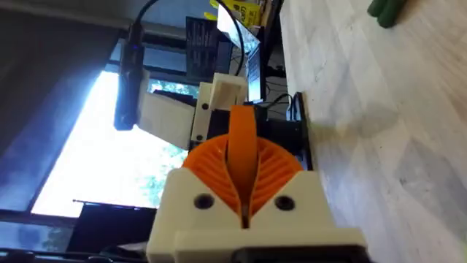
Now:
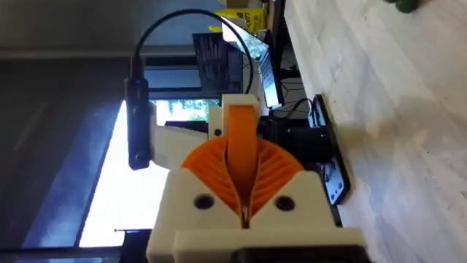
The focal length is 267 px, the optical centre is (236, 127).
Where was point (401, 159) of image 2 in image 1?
[359, 153]
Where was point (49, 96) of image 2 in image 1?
[21, 52]
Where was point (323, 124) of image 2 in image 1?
[299, 119]
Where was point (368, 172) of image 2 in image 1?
[330, 164]
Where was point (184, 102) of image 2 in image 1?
[164, 85]
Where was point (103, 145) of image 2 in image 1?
[74, 112]
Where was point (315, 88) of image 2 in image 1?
[297, 85]
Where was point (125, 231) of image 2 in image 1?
[84, 202]
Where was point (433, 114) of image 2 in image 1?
[390, 115]
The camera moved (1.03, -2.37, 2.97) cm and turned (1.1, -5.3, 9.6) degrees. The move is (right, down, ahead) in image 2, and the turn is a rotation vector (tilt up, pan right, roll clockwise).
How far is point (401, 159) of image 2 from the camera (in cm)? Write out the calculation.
In image 1: (359, 153)
Lens distortion: small
With the camera's turn undone = (359, 153) rotated by (-1.1, 5.3, -9.6) degrees = (394, 135)
Disparity in y = 135 - 159 = -24 px
Pixels from centre = 135 - 127 = 8 px
Depth = (focal length * move down - pixels from centre * move ahead) / disparity = (267 * (-2.37) - 8 * 2.97) / (-24) = (-632.79 - 23.76) / (-24) = -656.55 / (-24) = 27.4 cm
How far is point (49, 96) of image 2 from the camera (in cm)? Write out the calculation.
In image 1: (21, 52)
Lens distortion: small
With the camera's turn undone = (21, 52) rotated by (-1.1, 5.3, -9.6) degrees = (51, 95)
Disparity in x = 51 - 49 = 2 px, too small to triangulate
Depth ≈ 261.3 cm
